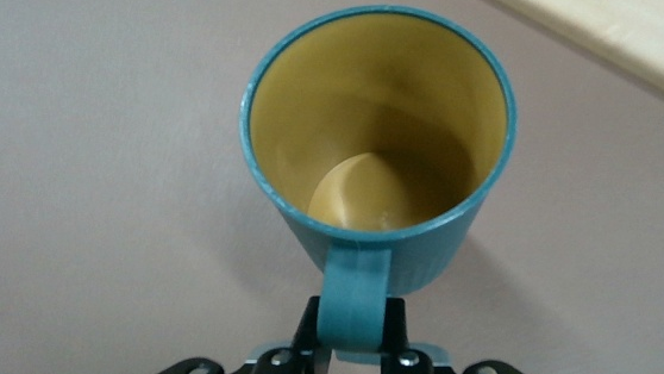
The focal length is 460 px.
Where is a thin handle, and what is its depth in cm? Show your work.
Position in the image: (355, 294)
Edges: (347, 350), (358, 251)
Apparent size = sqrt((358 - 347)^2 + (350 - 251)^2) = 100 px
Physical size ≈ 2.8 cm
Depth = focal length * physical size / apparent size = 460 * 2.8 / 100 = 12.9 cm
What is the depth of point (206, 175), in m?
0.274
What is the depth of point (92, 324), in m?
0.236
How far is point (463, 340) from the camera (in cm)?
22.5
